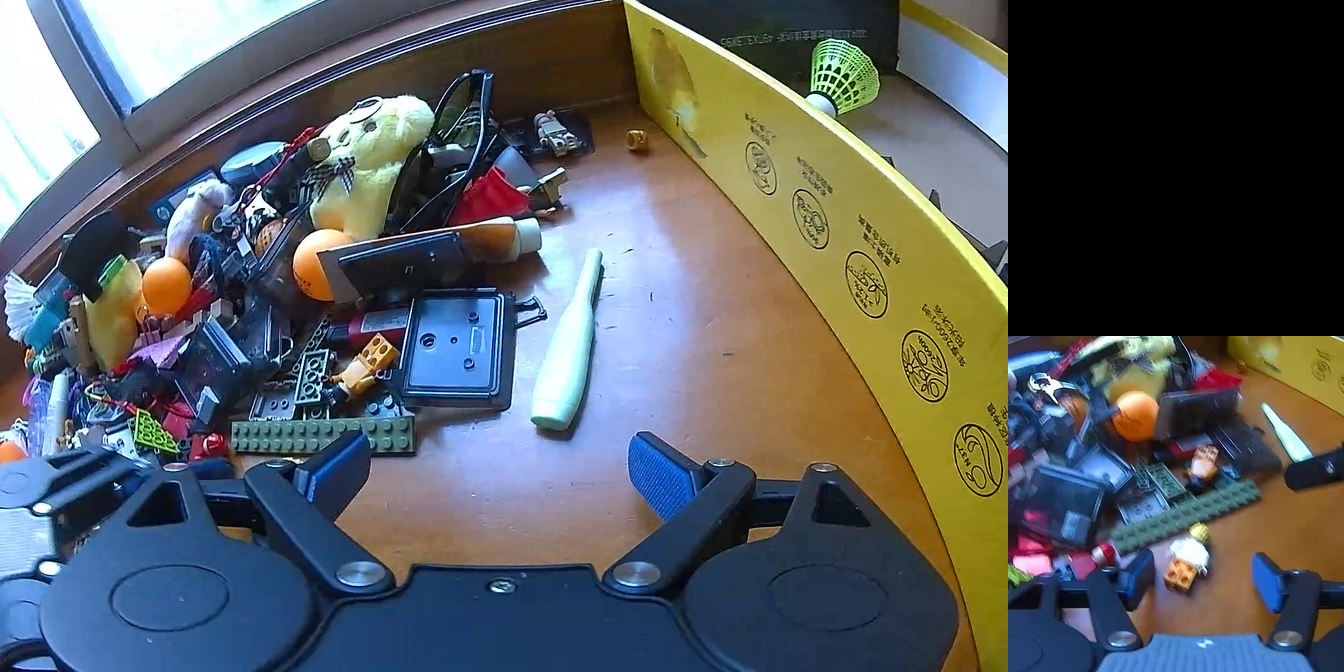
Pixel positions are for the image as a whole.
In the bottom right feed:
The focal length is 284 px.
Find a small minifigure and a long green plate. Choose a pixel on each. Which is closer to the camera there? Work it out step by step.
Small minifigure: at (1188, 559), depth ≈ 16.2 cm
Long green plate: at (1185, 513), depth ≈ 19.0 cm
Comparison: 16.2 < 19.0
Closer to the camera: small minifigure
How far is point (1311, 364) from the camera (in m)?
0.317
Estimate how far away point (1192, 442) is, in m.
0.235
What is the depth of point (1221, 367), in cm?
38.3
